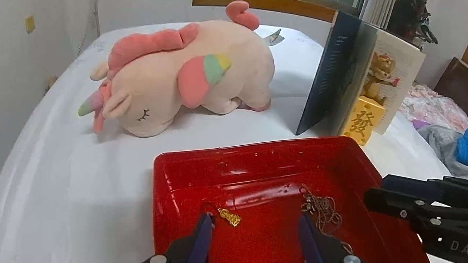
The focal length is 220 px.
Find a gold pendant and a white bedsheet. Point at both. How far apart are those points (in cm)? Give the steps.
Gold pendant: at (230, 217), depth ≈ 25.1 cm
White bedsheet: at (72, 180), depth ≈ 24.3 cm
Offset in the image plane ≈ 24.0 cm
Depth offset = 25.1 − 24.3 = 0.8 cm
Distance = √(offset in the image plane² + depth offset²) = √(24.0² + 0.8²) = 24.0 cm
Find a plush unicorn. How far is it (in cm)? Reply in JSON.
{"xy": [189, 71], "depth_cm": 25.9}
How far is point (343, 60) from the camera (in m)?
0.307
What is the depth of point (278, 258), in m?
0.228
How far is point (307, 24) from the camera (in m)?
1.612
